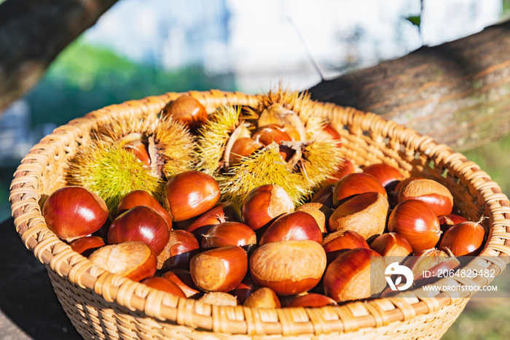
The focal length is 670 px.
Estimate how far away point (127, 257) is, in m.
0.30
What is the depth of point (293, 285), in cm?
29.9
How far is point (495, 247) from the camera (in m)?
0.31
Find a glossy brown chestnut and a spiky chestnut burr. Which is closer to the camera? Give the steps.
Glossy brown chestnut: at (288, 265), depth ~ 29.6 cm
Spiky chestnut burr: at (130, 158), depth ~ 36.3 cm
Depths: 29.6 < 36.3
Closer: glossy brown chestnut
